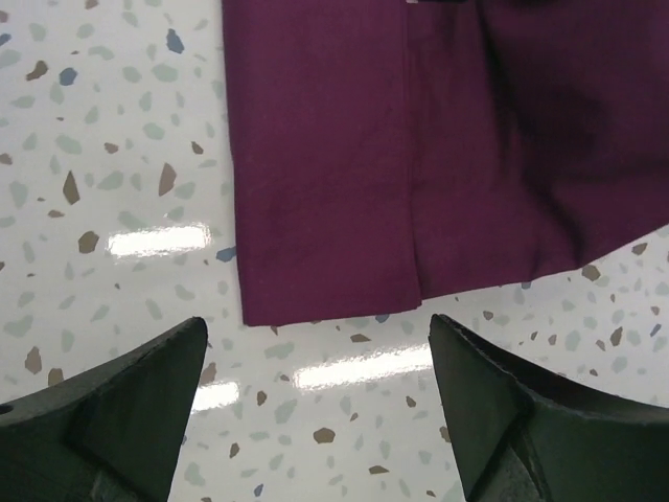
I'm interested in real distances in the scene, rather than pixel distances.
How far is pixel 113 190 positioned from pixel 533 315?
390mm

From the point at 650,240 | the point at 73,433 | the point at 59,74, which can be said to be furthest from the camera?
the point at 650,240

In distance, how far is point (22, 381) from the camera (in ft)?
1.031

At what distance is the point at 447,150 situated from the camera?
0.347m

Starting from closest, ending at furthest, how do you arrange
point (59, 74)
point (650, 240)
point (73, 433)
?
point (73, 433) < point (59, 74) < point (650, 240)

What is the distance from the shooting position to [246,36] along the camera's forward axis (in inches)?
12.54

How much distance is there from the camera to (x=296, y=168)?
0.326 meters

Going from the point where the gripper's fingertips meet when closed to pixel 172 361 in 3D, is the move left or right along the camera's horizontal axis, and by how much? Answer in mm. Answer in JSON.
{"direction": "left", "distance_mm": 40}

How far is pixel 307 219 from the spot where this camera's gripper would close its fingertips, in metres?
0.192

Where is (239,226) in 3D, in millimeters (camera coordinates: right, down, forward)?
(-84, -23, 340)

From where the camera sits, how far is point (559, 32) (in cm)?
29.7

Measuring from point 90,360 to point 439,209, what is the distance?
312mm

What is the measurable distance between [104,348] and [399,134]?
0.294 metres

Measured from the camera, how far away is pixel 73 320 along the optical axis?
0.321 metres

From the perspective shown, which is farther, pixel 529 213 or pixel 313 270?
pixel 529 213

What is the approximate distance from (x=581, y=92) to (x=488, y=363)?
0.285m

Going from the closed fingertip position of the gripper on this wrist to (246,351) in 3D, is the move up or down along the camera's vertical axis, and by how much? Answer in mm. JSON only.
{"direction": "down", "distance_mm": 58}

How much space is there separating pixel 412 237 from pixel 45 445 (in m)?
0.303

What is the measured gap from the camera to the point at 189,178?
338 millimetres

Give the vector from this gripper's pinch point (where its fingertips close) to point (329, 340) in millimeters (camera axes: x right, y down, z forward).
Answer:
(-2, 50, 207)

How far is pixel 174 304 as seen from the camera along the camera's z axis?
0.334 metres

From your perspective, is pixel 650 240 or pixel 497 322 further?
pixel 650 240

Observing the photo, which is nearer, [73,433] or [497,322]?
[73,433]

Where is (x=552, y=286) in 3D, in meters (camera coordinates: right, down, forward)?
(0.205, 0.031, 0.393)

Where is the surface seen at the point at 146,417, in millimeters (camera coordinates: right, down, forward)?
(-48, 40, 99)

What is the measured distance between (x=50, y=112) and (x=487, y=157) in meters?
0.364

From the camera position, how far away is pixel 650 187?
0.963 ft
